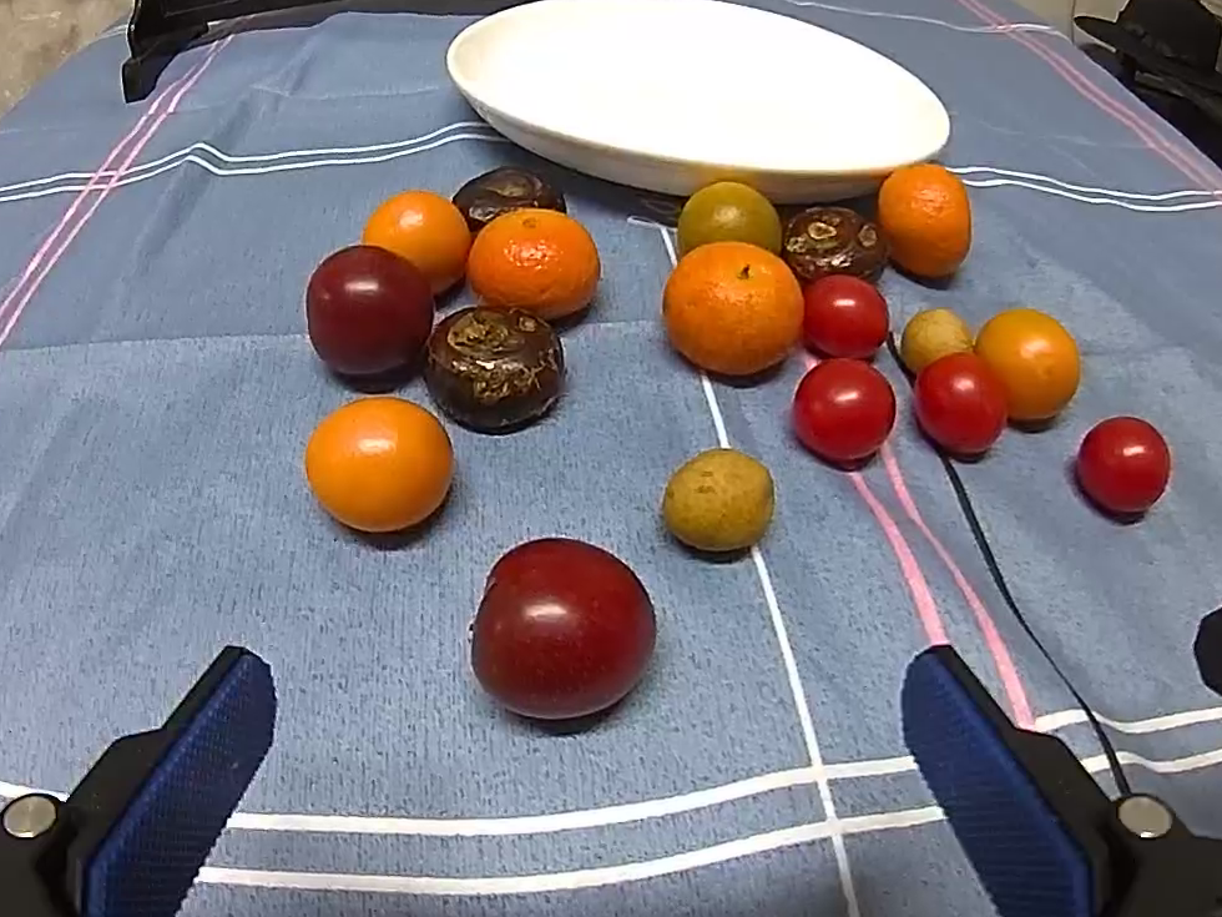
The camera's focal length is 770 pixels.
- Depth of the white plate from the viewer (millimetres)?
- Approximately 389 millimetres
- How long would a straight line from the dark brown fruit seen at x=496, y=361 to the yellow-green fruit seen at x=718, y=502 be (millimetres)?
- Approximately 77 millimetres
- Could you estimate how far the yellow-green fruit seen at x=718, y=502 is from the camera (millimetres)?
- Approximately 183 millimetres
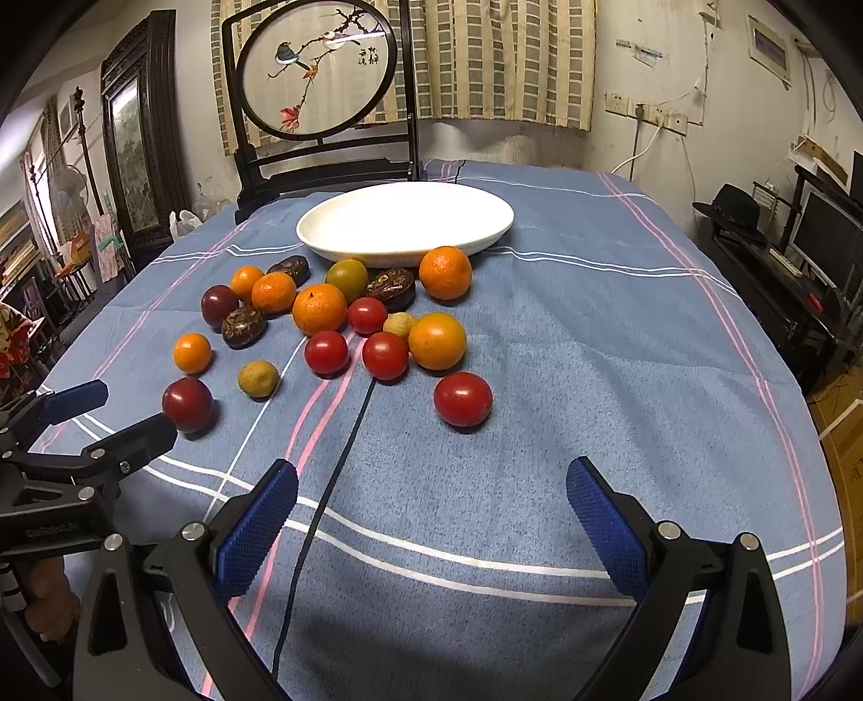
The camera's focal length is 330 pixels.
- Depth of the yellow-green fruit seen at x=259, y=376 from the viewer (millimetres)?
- Approximately 199 millimetres
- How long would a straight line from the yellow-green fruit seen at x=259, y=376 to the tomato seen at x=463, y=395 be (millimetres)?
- Approximately 133 millimetres
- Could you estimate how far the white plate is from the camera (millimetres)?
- Approximately 399 millimetres
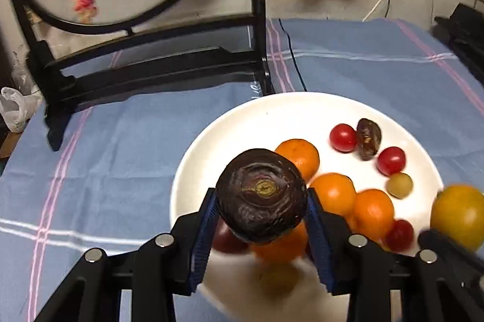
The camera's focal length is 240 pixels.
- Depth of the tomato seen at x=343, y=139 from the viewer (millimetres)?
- Approximately 245 millimetres
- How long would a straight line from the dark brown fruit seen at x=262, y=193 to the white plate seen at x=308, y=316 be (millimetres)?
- Approximately 119 millimetres
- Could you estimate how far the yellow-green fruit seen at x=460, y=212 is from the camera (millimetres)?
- Approximately 84 millimetres
